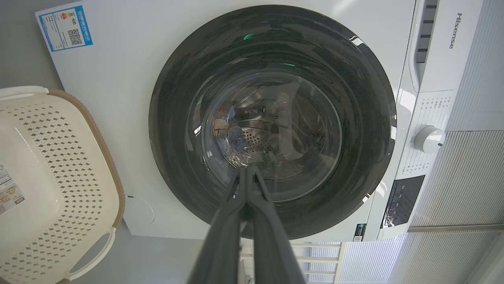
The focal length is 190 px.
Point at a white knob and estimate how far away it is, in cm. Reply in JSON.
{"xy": [428, 139], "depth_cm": 33.8}
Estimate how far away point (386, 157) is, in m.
0.328
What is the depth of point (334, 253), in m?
1.346
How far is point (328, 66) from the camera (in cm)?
29.9
